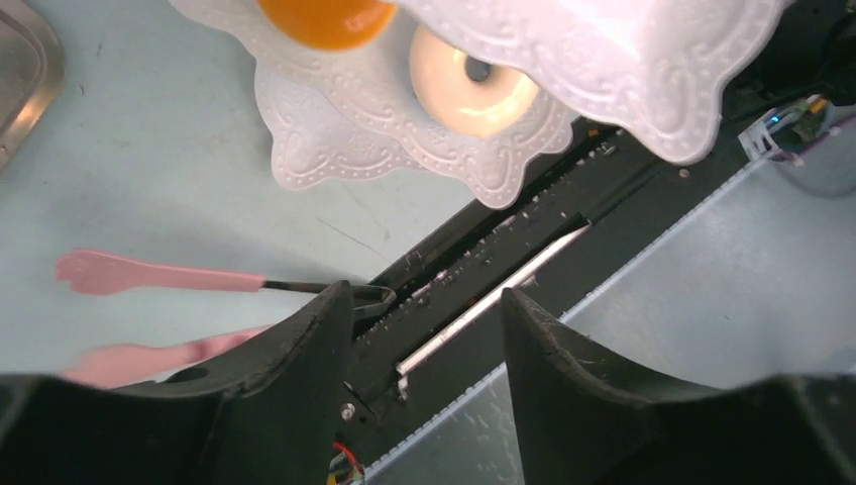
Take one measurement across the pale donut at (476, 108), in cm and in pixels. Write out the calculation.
Real size ≈ 6.2 cm
Opposite edges: (410, 65), (519, 116)
Size in pixels = √((519 − 410)² + (116 − 65)²) = 120 px
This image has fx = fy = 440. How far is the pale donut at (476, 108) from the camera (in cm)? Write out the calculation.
Distance = focal length × real size / size in pixels = 440 × 6.2 / 120 = 22.7 cm
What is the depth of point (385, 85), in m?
0.223
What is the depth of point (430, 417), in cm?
43.4
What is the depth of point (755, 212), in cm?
46.2
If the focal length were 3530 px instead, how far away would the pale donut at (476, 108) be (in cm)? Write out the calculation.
Distance = focal length × real size / size in pixels = 3530 × 6.2 / 120 = 182.4 cm
